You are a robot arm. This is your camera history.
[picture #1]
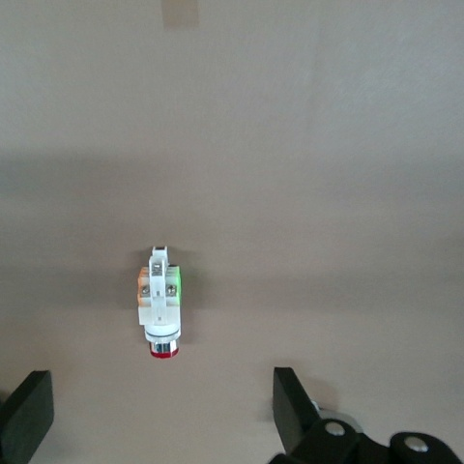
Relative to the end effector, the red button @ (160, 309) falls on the left.
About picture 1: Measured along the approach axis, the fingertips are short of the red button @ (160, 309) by 10.6cm.
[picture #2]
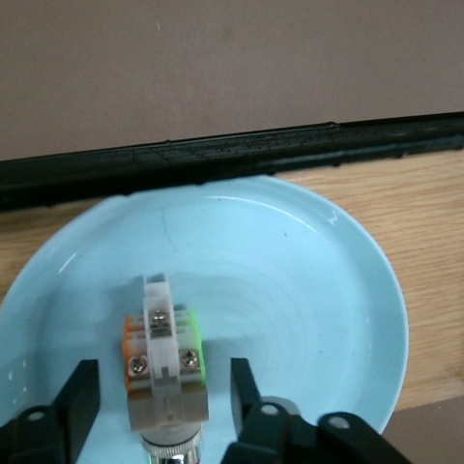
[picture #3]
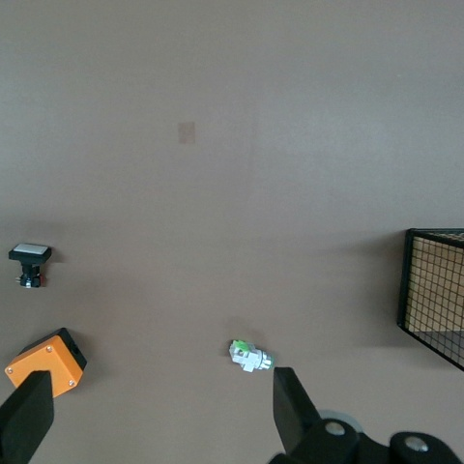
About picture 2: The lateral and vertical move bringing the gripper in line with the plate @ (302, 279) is 6.5cm to the right and 4.0cm up.
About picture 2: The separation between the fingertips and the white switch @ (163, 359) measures 3.1cm.
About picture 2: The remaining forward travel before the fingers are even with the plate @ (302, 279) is 1.9cm.
